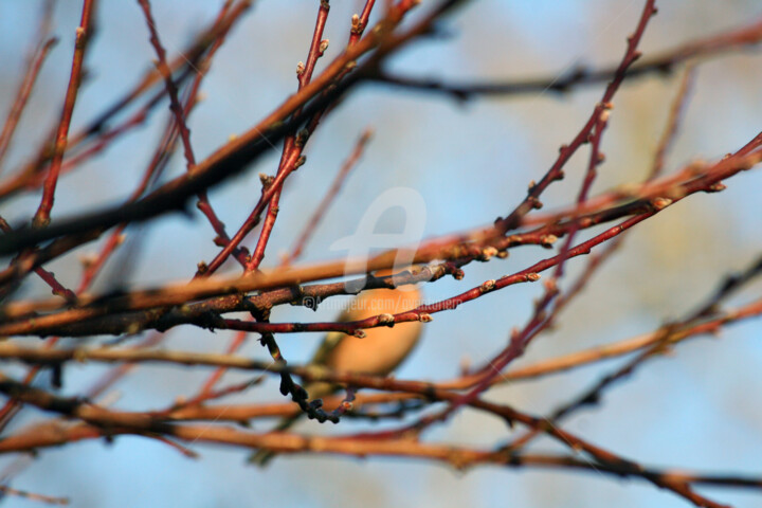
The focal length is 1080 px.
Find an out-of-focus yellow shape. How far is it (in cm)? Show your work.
Pixel: (363, 349)
Opposite edges: (251, 461), (418, 288)
Span in pixels = sqrt((418 - 251)**2 + (461 - 288)**2) = 240 px
Actual span ~ 12.5 cm
Depth = focal length * actual span / span in pixels = 1080 * 12.5 / 240 = 56.2 cm
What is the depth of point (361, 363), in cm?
56.5
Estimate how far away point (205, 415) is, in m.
0.358
